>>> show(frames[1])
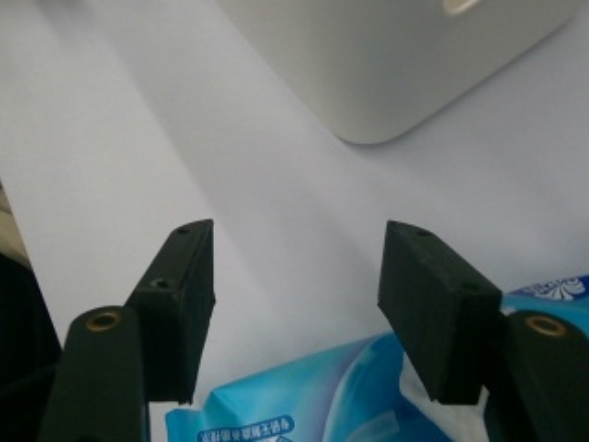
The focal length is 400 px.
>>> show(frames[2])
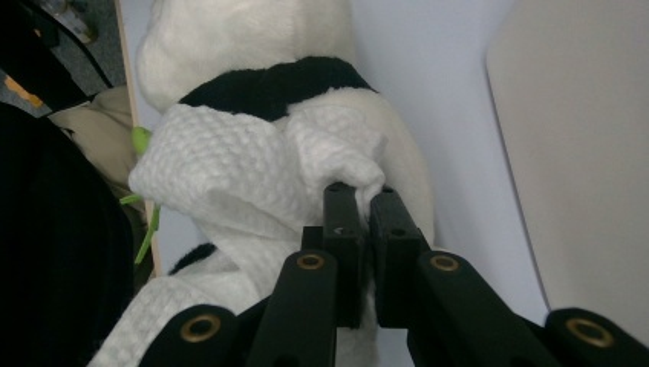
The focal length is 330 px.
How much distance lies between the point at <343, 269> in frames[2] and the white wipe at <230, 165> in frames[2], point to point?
About 4.5 cm, straight-line.
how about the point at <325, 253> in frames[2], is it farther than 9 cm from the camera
no
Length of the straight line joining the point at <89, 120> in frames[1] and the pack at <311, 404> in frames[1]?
It comes to 27.5 cm.
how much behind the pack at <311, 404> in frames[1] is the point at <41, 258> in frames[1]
Roughly 12.5 cm.
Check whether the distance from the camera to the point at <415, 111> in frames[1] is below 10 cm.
no
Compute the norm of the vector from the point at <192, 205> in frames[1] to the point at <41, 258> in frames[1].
The distance is about 12.1 cm.
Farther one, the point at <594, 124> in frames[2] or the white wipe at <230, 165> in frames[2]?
Farther: the point at <594, 124> in frames[2]
